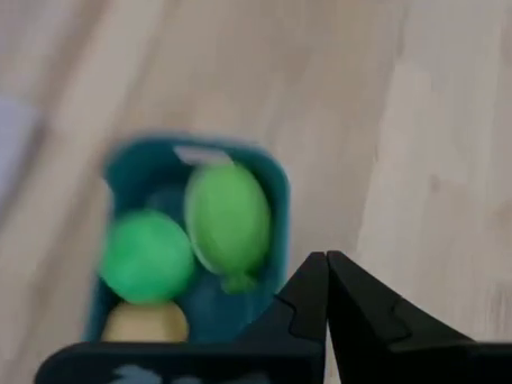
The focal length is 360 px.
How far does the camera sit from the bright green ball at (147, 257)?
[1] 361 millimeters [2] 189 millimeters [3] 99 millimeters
2
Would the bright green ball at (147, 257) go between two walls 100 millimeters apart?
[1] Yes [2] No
1
